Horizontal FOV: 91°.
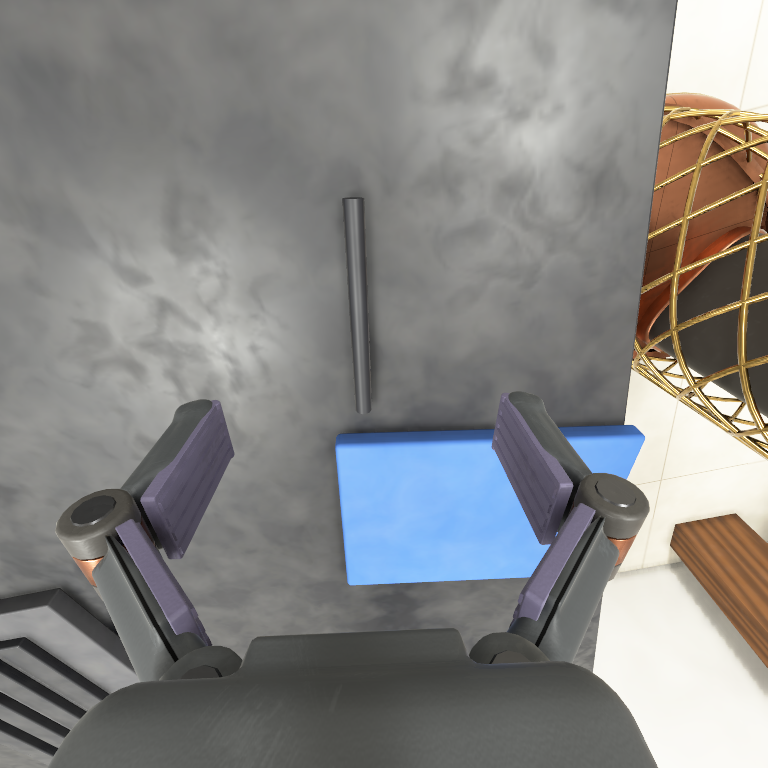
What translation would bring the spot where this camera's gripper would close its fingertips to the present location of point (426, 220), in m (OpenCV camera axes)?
(0.032, -0.109, 0.081)

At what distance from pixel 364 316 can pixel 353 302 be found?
0.011 meters

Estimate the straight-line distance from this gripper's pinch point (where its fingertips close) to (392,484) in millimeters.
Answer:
177

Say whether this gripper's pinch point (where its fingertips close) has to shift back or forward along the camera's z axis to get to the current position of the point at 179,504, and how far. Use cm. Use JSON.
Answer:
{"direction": "back", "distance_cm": 3.6}

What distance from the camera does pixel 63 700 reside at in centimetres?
45.5

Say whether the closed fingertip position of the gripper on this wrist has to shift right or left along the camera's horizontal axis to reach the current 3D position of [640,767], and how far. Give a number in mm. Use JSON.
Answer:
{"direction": "right", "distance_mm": 35}

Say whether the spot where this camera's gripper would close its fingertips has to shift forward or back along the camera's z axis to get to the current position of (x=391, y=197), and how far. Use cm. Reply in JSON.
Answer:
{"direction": "forward", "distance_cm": 7.4}

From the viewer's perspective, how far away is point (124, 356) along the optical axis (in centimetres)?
25.1

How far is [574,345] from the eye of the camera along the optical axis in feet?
0.861

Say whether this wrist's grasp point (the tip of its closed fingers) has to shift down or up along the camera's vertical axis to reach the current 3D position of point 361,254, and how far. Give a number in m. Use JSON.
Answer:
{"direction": "up", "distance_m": 0.088}

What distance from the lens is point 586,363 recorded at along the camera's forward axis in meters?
0.270

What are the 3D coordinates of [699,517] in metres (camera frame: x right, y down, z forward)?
(1.347, 0.570, 1.592)

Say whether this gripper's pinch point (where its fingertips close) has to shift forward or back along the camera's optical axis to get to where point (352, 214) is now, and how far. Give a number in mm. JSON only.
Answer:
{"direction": "forward", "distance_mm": 67}

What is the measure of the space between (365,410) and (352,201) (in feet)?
0.446

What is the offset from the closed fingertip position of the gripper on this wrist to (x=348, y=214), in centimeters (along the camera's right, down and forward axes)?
(-1.2, -10.6, 6.7)

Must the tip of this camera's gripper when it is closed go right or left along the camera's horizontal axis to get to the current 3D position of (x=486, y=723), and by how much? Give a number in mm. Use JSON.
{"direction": "right", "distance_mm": 19}

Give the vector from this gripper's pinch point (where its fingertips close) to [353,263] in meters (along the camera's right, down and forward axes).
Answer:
(-0.010, -0.084, 0.080)

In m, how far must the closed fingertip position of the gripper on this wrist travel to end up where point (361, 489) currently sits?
0.180

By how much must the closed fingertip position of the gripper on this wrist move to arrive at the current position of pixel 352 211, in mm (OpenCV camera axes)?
(-10, -107, 66)
